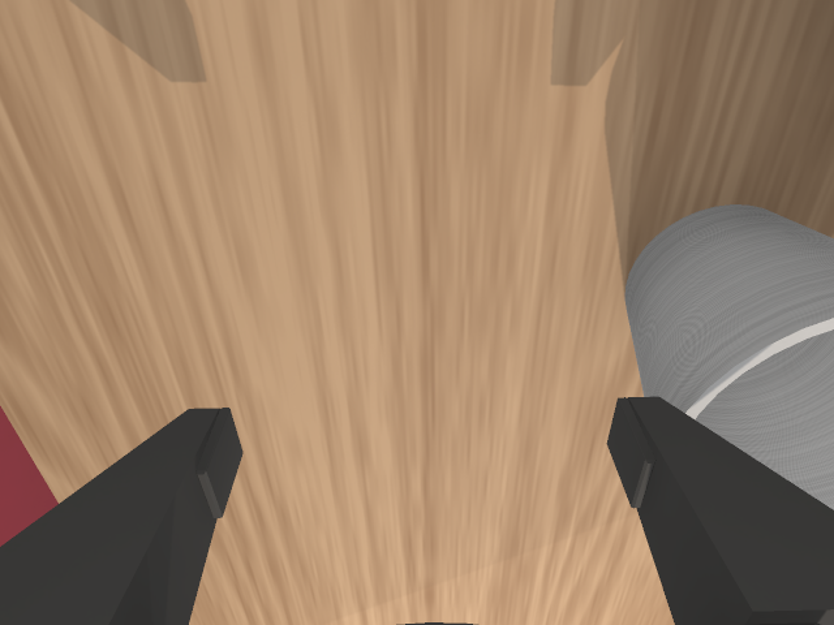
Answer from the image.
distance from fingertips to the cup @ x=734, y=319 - 75 millimetres
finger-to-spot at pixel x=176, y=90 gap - 122 millimetres
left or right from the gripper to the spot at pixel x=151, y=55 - Left
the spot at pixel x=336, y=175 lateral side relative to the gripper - Left
